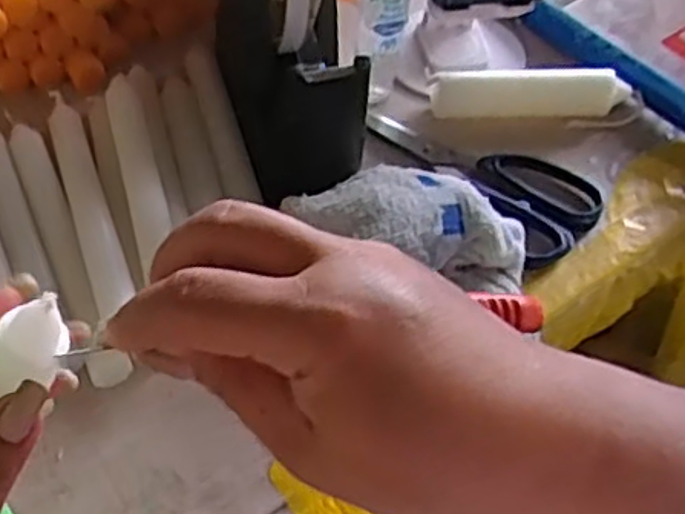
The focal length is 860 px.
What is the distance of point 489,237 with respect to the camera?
0.478m

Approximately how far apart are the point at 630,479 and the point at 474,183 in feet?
1.042

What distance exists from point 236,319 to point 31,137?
14.36 inches

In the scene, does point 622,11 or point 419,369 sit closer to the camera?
point 419,369

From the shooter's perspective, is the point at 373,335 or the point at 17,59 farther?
the point at 17,59

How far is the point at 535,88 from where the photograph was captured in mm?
599

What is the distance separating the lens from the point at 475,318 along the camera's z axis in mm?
241

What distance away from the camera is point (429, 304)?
231 millimetres

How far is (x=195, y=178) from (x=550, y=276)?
212 mm

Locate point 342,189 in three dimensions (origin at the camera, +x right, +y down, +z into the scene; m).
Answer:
(-0.002, -0.036, 0.481)

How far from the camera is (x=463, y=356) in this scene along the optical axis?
8.95 inches

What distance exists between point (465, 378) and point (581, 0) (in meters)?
0.605

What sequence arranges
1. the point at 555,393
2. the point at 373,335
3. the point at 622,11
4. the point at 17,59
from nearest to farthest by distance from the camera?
the point at 373,335 → the point at 555,393 → the point at 17,59 → the point at 622,11

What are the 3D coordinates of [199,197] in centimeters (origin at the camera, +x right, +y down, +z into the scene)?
(-8.5, -3.5, 50.4)

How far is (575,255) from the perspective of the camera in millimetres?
529

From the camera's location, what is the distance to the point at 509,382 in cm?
23.1

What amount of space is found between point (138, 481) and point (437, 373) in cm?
24.2

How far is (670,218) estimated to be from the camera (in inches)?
21.77

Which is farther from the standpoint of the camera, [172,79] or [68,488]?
[172,79]

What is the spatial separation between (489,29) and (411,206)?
0.226 m

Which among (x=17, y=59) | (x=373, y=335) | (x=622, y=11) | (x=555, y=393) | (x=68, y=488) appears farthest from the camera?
(x=622, y=11)

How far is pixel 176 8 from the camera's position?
616 mm

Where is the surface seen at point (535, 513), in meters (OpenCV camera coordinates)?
(0.050, 0.068, 0.237)
